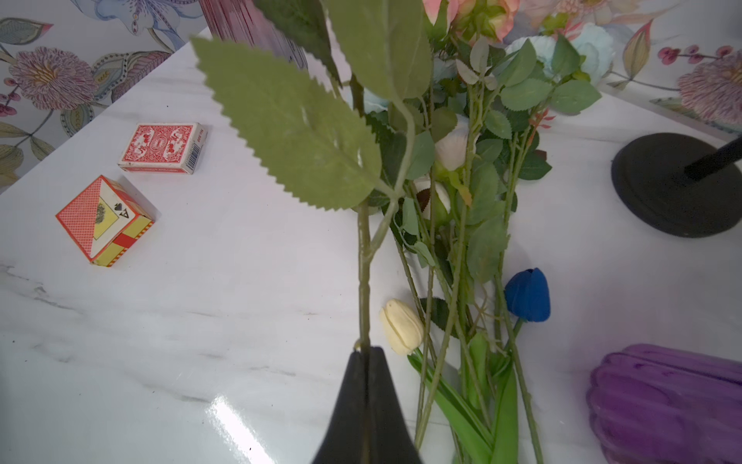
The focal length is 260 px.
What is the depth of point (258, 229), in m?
0.303
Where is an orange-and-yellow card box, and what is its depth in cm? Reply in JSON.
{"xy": [104, 219], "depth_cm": 30.1}
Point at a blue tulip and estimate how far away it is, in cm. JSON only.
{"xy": [526, 289], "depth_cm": 22.3}
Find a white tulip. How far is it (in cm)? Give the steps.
Pixel: (400, 321)
Edge pixels: (385, 334), (418, 317)
Span in pixels = sqrt((418 - 385)**2 + (334 - 317)**2) = 37 px
True span ~ 3.2 cm
Distance = focal length * true span / span in pixels = 260 * 3.2 / 37 = 22.5 cm
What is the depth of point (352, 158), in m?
0.078
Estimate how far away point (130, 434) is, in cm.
23.9
